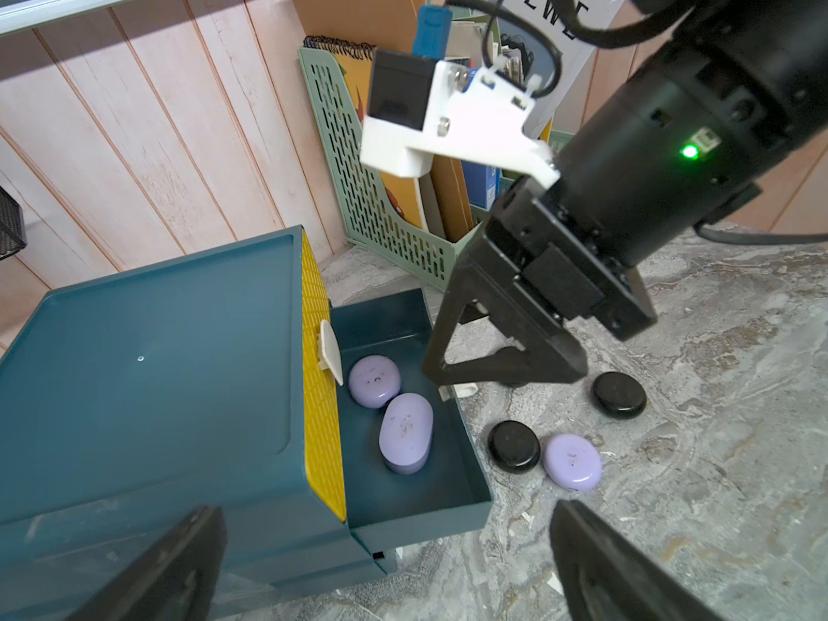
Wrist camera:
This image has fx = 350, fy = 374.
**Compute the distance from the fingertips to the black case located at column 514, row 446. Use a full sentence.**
The distance separating the black case from the fingertips is 27.4 cm.

